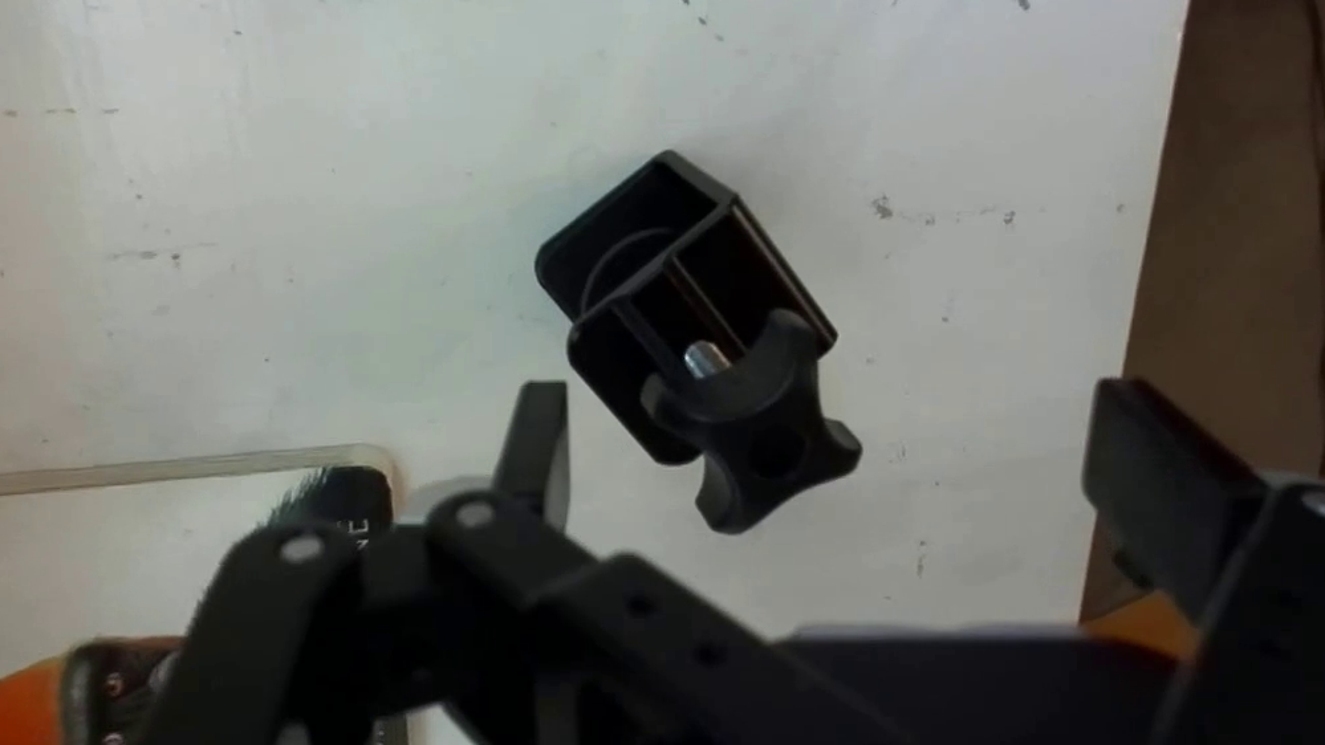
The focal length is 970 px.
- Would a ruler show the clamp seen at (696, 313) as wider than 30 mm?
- yes
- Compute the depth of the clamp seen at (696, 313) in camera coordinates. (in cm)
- 22 cm
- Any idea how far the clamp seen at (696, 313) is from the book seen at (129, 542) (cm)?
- 18 cm
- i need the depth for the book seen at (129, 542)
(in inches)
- 11 in
